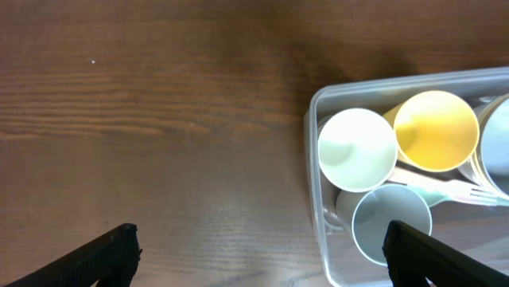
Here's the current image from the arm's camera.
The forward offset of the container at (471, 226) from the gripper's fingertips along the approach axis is 18 cm.
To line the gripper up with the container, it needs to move 28 cm to the right.
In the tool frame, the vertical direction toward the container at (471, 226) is down.
